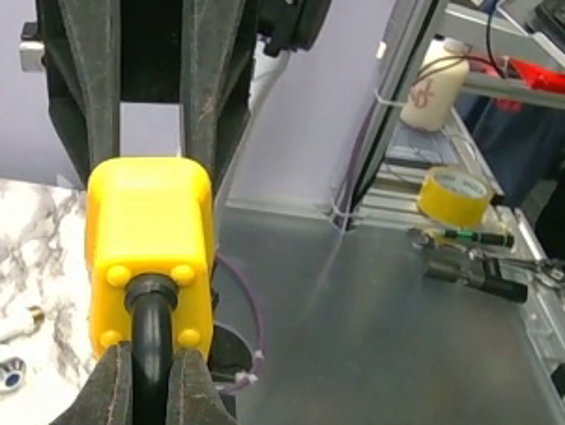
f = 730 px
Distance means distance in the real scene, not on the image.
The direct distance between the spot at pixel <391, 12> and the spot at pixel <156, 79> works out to 666 millimetres.
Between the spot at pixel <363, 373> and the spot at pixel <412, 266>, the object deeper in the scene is the spot at pixel <412, 266>.
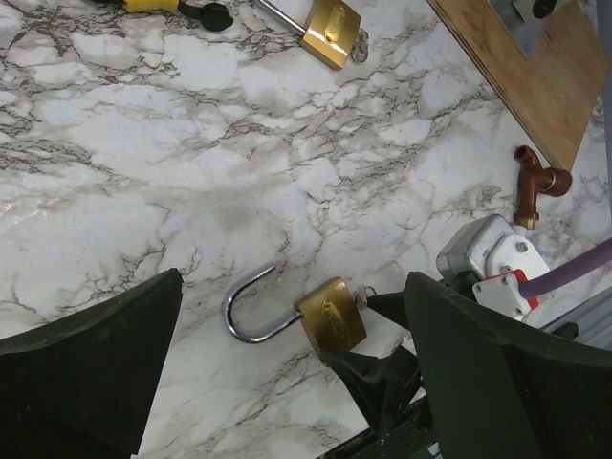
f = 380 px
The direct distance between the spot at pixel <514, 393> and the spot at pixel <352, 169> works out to 303 millimetres.
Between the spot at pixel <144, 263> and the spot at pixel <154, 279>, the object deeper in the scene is the spot at pixel <144, 263>.
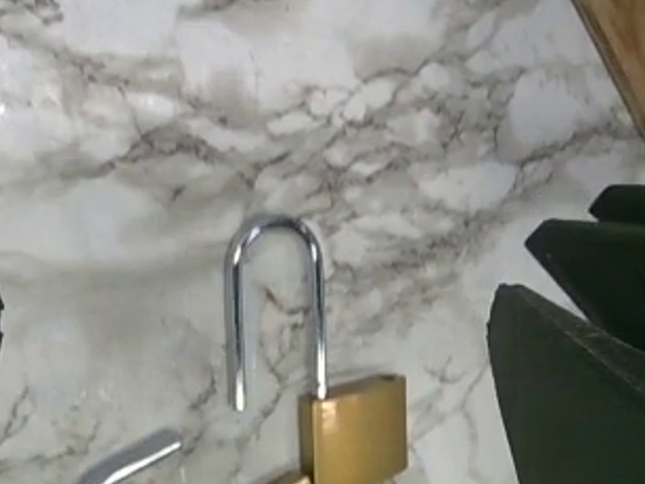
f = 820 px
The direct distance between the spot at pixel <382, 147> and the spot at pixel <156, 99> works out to 122 millimetres.
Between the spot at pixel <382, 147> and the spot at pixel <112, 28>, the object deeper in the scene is the spot at pixel <382, 147>.
